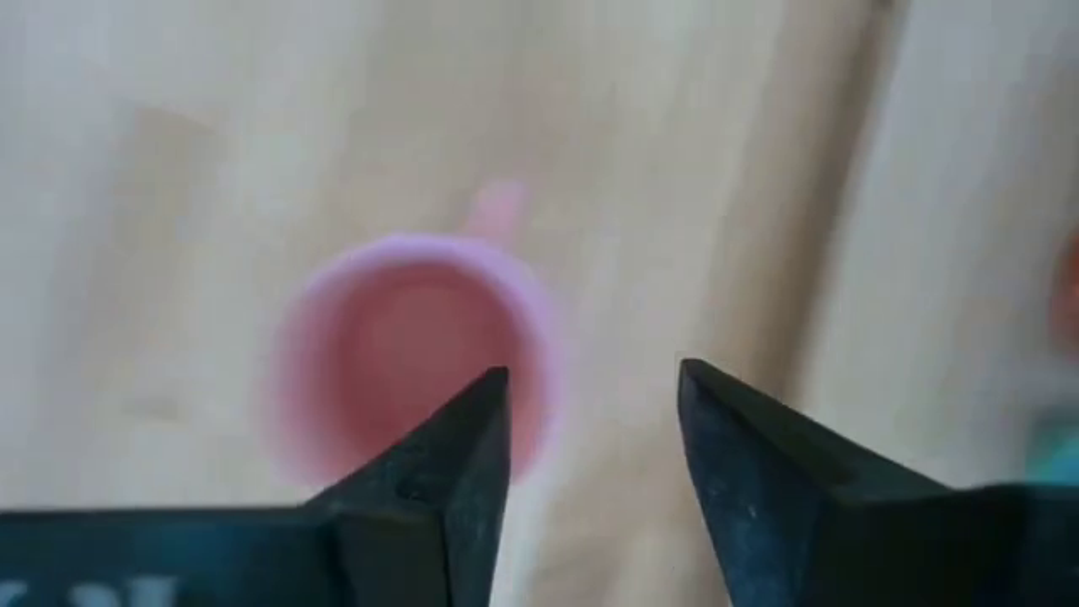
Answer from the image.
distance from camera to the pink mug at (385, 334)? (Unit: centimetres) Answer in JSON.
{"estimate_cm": 25}
